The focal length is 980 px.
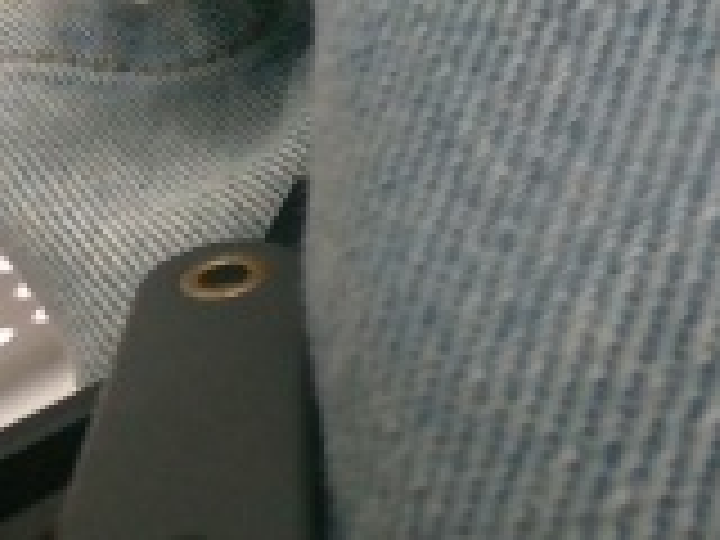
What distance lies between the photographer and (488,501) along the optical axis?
0.059 meters

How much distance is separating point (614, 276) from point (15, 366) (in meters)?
0.347

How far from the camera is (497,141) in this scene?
6.1cm

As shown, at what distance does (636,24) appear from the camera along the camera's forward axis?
5.8 centimetres

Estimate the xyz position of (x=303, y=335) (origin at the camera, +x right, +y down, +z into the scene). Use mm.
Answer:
(-4, 5, 81)

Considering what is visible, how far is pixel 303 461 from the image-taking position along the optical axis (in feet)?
0.227

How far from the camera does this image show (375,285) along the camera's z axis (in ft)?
0.221

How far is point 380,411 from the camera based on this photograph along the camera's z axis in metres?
0.066

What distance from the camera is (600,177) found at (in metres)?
0.058

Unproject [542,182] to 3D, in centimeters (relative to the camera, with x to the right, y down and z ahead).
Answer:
(1.1, -0.5, 5.9)

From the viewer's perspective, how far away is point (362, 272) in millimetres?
69

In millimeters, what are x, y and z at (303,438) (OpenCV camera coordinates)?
(-3, 12, 71)

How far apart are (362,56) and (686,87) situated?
2.5cm

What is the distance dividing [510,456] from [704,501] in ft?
0.039

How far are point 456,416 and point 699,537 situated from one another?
0.016 meters

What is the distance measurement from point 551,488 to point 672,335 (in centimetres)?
1.1

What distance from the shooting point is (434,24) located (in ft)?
0.216
